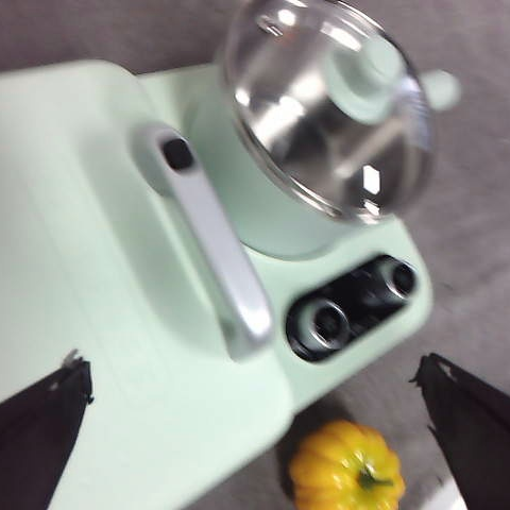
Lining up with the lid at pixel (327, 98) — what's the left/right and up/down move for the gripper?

41 mm to the right, 58 mm up

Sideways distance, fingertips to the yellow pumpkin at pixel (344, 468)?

61 mm to the right

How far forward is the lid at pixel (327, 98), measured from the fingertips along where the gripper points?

198 mm

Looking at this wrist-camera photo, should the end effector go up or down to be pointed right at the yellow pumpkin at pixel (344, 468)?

Down

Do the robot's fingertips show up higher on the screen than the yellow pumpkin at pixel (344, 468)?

Yes

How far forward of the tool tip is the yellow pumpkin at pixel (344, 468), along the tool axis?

162 mm

